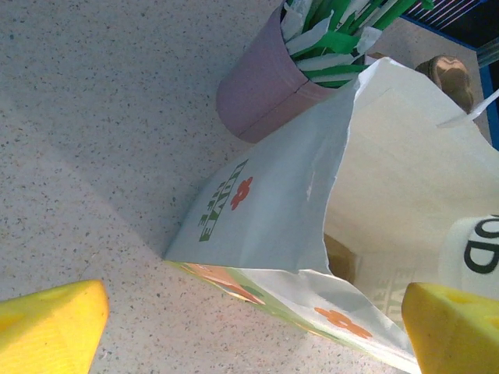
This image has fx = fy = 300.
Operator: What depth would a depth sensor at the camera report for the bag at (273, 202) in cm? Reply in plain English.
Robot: The camera's distance to the bag at (273, 202) comes out to 15.5 cm.
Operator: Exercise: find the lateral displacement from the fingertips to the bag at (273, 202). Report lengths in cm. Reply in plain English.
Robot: For the fingers to line up with the bag at (273, 202), the hand should shift 1.0 cm to the right.
